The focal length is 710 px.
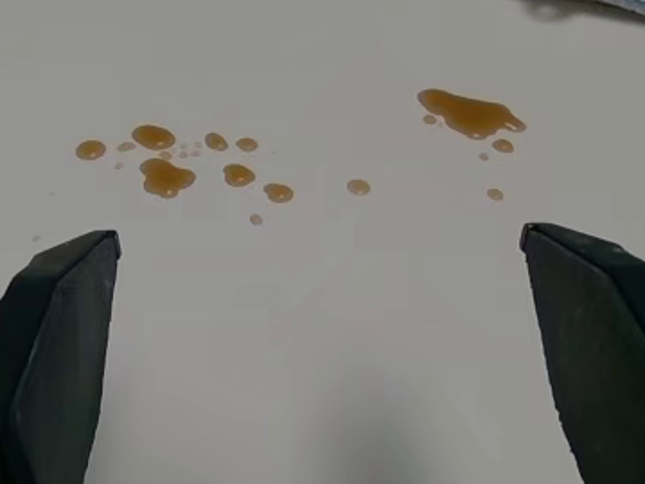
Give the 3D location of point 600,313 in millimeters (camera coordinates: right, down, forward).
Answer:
(39, 10, 102)

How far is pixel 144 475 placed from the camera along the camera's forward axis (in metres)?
0.186

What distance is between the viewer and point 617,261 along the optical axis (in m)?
0.106

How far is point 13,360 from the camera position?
0.086 meters

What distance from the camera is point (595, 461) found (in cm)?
10.2

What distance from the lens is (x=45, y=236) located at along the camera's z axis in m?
0.234

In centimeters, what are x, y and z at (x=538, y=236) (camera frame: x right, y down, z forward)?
(3.7, -0.1, 12.4)

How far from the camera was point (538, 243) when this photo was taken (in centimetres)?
12.4

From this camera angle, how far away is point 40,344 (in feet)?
0.297

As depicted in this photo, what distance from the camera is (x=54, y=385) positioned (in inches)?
3.70

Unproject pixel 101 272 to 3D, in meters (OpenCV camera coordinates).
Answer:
(-0.037, 0.005, 0.116)

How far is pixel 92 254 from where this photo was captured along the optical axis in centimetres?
11.3
